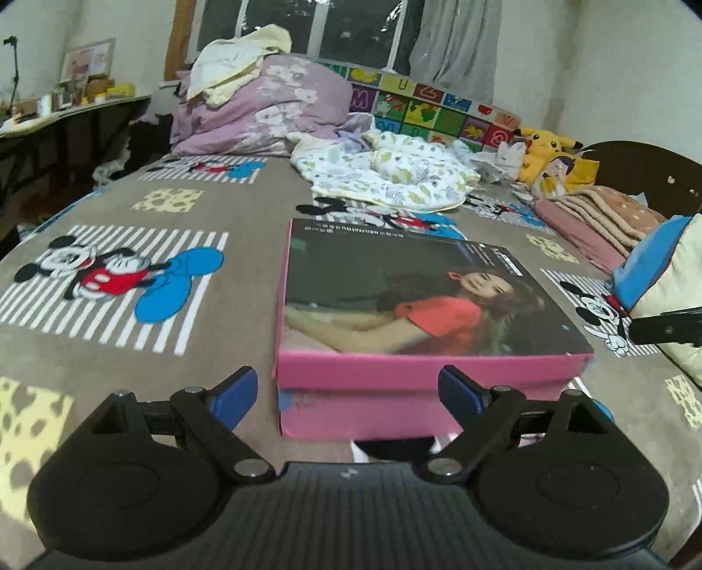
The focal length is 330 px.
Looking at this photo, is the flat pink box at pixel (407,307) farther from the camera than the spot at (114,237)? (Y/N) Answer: N
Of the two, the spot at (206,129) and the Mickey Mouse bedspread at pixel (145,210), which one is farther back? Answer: spot at (206,129)
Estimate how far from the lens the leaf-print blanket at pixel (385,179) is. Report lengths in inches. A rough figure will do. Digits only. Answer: 37
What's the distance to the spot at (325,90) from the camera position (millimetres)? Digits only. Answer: 1153
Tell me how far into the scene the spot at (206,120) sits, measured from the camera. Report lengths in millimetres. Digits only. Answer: 975
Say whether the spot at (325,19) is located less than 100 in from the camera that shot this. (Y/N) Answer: Y
